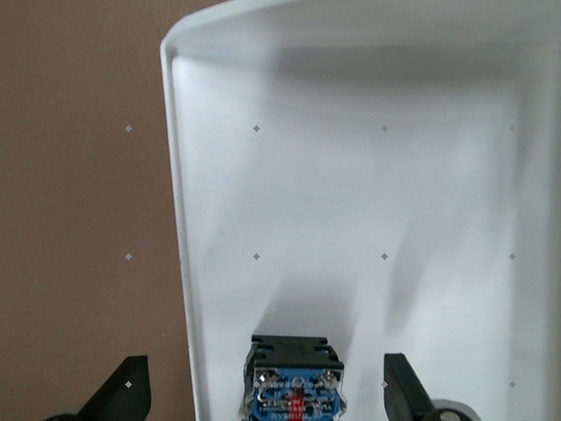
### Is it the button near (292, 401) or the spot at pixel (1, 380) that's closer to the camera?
The button near (292, 401).

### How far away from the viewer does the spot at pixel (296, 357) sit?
14.9 cm.

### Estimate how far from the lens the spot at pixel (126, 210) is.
29.9 cm.

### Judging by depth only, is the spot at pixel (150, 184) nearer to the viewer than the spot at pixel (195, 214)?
Nope.

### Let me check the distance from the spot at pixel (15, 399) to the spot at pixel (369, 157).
32.5 cm.

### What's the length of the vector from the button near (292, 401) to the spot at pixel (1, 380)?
27.6 cm.

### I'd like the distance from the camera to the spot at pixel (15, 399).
30.7 cm.

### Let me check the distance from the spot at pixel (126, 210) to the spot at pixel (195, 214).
16.4 cm.

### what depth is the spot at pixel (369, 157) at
16.3 cm.

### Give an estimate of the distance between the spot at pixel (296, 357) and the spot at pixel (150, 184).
19.7 cm.

